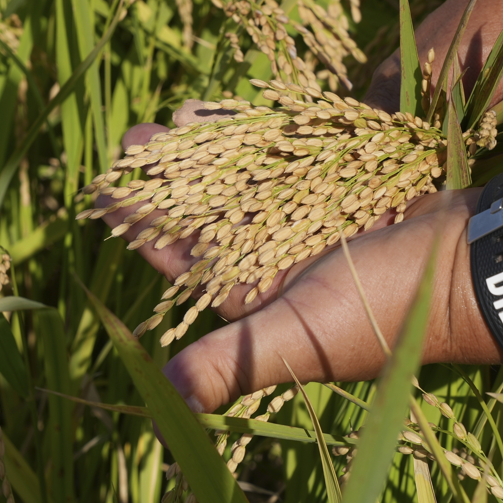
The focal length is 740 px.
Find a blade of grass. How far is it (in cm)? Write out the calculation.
Pixel: (225, 422)
Edges: (38, 388), (355, 442)
Span in pixels = √((355 − 38)² + (442 − 388)²) = 322 px
Real span ≈ 11.5 cm
Depth = focal length × real span / span in pixels = 740 × 11.5 / 322 = 26.4 cm
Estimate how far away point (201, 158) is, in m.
0.29
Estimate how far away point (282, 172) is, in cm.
30.5
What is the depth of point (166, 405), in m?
0.23
